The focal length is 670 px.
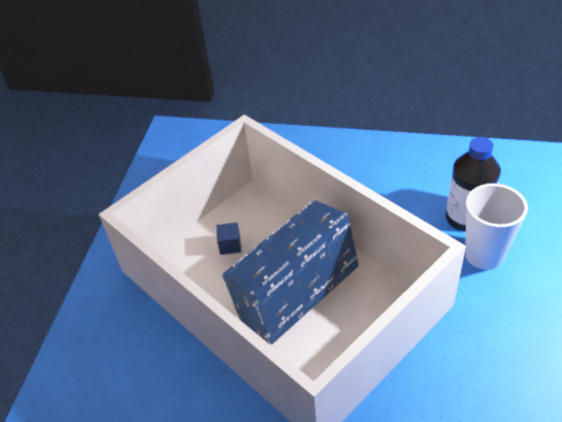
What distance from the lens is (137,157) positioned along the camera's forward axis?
3.654 ft

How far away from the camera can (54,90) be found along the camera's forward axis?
2414mm

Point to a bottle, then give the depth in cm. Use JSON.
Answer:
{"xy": [469, 179], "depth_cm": 88.1}

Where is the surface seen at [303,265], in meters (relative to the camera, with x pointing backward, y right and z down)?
(-0.821, 0.028, 0.067)

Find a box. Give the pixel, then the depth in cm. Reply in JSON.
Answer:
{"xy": [292, 270], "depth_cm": 80.9}

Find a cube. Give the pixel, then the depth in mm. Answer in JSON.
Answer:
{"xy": [228, 238], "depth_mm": 930}

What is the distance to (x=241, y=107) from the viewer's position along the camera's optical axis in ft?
7.49

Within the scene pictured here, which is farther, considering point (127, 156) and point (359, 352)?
point (127, 156)

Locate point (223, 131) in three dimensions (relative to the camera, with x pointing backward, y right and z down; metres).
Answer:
(-0.955, -0.082, -0.113)

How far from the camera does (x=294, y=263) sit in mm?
807

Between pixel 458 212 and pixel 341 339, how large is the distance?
0.821 ft

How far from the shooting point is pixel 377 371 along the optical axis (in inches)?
30.52

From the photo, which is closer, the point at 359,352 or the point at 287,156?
the point at 359,352

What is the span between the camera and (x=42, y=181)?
210.7 cm

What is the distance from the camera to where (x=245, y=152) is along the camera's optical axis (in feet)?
3.29

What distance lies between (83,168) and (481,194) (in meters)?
1.55

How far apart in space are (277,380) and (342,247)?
0.708 ft

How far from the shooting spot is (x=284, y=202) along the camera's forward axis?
1.01 metres

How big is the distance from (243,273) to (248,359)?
10.6cm

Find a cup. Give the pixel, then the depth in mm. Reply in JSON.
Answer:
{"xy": [488, 236], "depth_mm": 844}
